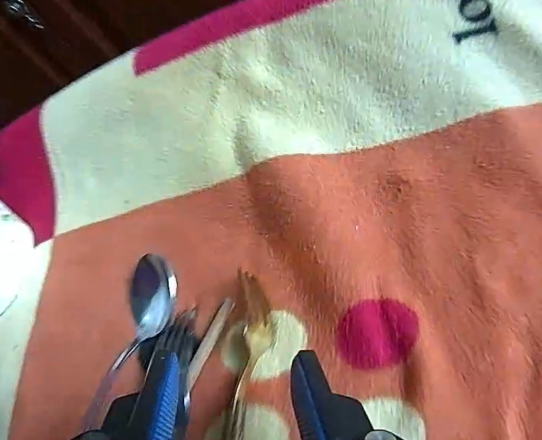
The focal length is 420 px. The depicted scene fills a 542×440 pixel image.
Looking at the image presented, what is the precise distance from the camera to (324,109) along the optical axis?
0.683 ft

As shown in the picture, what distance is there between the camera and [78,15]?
60.9 centimetres

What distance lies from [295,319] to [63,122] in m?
0.219

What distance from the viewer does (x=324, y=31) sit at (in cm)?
20.5

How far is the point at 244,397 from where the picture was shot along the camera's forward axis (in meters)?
0.163

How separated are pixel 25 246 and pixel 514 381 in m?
0.321

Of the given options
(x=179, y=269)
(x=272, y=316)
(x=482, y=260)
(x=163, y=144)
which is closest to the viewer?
(x=482, y=260)

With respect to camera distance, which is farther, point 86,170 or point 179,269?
point 86,170

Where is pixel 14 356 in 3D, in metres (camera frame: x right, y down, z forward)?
(-0.177, 0.093, 0.238)

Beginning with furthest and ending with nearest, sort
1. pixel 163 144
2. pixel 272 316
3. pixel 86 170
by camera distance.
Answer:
pixel 86 170
pixel 163 144
pixel 272 316

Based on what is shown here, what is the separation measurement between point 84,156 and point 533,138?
10.73 inches

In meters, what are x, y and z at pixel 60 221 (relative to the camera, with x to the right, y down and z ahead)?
(-0.154, -0.002, 0.279)

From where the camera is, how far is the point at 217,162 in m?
0.228

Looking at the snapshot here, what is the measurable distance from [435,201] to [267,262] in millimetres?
82

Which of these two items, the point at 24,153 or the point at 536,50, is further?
the point at 24,153

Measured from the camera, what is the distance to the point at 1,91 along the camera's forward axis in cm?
73.5

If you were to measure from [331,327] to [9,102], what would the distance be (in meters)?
0.900

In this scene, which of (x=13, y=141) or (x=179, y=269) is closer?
(x=179, y=269)

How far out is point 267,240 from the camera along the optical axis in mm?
199

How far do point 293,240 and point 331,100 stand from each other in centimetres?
7.6

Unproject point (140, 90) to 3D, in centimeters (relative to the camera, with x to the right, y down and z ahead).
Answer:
(-8.0, -8.4, 24.6)

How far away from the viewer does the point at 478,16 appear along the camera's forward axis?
0.174 m

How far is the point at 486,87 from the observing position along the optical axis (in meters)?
0.175
